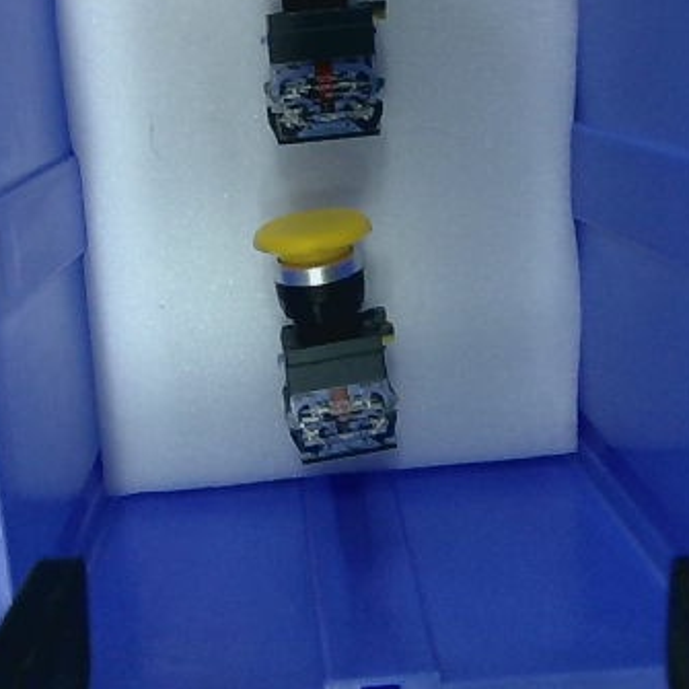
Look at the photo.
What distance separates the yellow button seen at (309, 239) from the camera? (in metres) 0.298 m.
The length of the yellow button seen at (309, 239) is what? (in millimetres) Looks like 36 mm.
